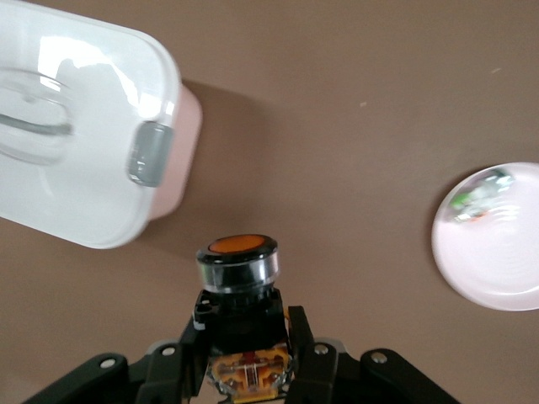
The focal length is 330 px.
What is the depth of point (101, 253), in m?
0.52
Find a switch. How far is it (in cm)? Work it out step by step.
Position in the image: (238, 268)
Edge pixels: (199, 269), (278, 259)
Apparent size = sqrt((278 - 199)^2 + (269 - 259)^2) = 80 px
Real size ≈ 3.3 cm
Depth = focal length * real size / apparent size = 330 * 3.3 / 80 = 13.6 cm
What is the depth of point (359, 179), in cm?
45.0
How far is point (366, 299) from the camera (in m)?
0.45
